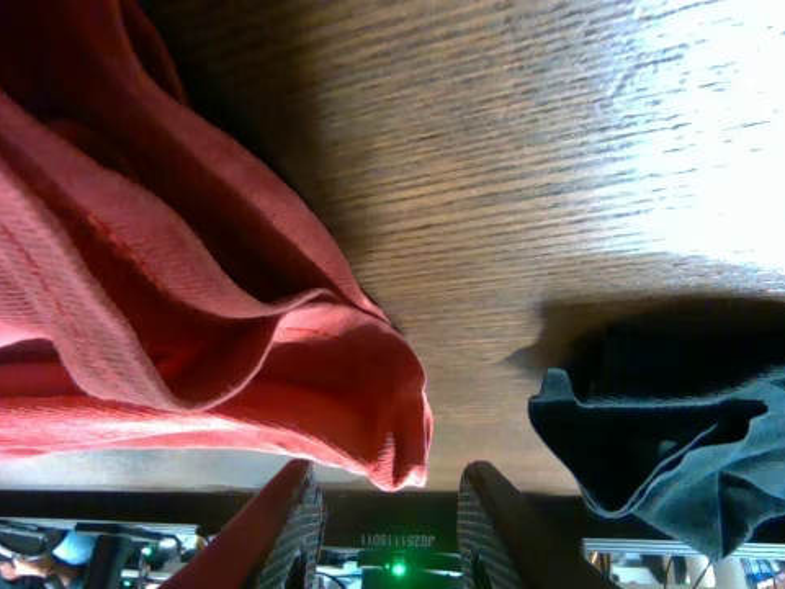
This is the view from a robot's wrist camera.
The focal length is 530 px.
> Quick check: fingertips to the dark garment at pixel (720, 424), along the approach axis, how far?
1.5 inches
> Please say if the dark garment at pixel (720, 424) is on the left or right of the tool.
Right
